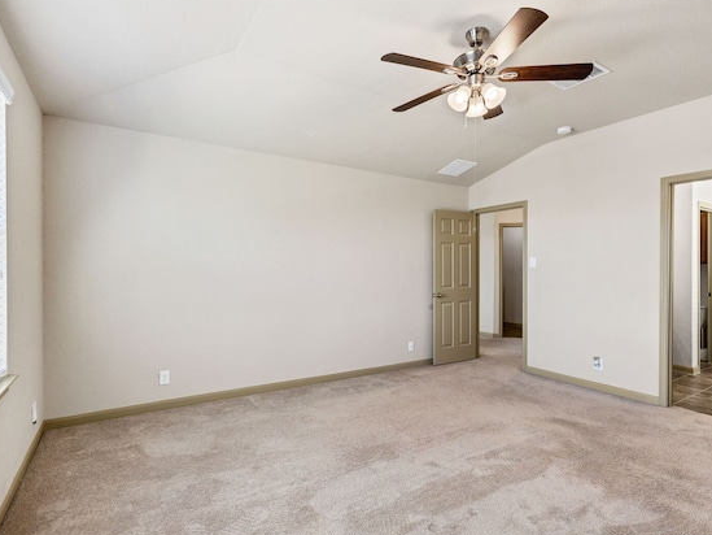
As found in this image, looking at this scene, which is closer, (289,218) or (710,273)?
(289,218)

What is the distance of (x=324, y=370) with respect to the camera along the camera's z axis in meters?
4.58

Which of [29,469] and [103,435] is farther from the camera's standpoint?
[103,435]

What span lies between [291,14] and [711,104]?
358 cm

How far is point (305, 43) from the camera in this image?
103 inches

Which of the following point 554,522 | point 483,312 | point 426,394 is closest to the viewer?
point 554,522

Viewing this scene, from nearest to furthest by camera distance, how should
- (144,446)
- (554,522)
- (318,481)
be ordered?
(554,522) < (318,481) < (144,446)

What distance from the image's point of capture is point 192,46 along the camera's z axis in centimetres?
255

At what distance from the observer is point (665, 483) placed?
2421 millimetres

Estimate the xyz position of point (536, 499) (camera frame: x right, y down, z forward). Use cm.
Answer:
(101, 130, 226)

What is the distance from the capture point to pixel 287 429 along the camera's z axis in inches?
128

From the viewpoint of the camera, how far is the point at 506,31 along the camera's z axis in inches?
79.1

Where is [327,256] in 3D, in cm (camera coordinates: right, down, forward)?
(-32, -13, 459)

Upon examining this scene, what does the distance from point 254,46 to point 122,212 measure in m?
1.86

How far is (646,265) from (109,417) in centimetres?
508

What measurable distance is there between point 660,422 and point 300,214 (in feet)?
12.5

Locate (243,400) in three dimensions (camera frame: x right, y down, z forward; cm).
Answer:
(-109, 128, 390)

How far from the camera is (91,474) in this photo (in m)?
2.54

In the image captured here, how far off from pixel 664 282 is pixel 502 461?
2.46 meters

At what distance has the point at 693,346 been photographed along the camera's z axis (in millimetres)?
4832

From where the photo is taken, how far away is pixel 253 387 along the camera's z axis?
13.4 ft

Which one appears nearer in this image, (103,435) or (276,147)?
(103,435)

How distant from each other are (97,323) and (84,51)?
2081 millimetres
